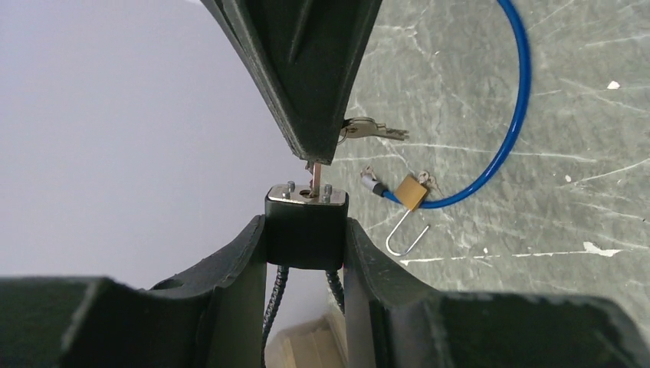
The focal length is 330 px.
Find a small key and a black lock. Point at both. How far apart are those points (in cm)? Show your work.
Small key: at (362, 126), depth ~ 13.3 cm
Black lock: at (305, 222), depth ~ 13.1 cm
Difference in the image plane ~ 4.4 cm
Depth difference = 13.3 - 13.1 = 0.2 cm
Distance = sqrt(difference in the image plane**2 + depth difference**2) = sqrt(4.4**2 + 0.2**2) = 4.4 cm
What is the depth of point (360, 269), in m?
0.090
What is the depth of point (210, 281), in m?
0.078
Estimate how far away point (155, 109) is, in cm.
70.9
